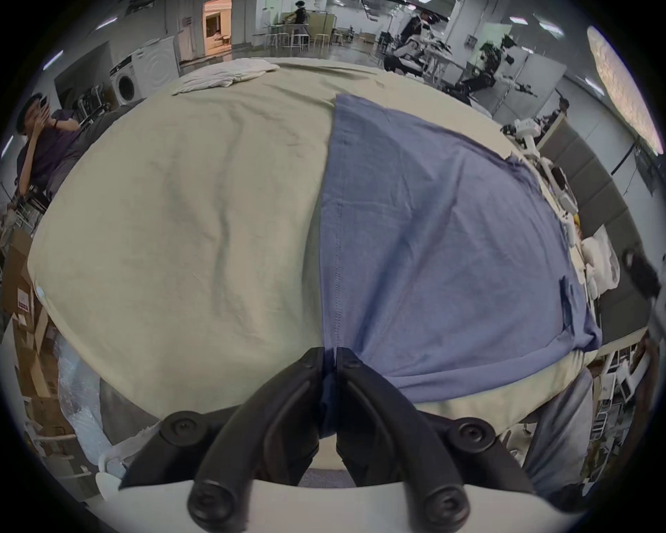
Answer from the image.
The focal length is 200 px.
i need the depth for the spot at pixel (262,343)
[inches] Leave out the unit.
5.0
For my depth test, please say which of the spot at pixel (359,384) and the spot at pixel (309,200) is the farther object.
spot at pixel (309,200)
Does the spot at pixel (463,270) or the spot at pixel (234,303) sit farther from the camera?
spot at pixel (463,270)
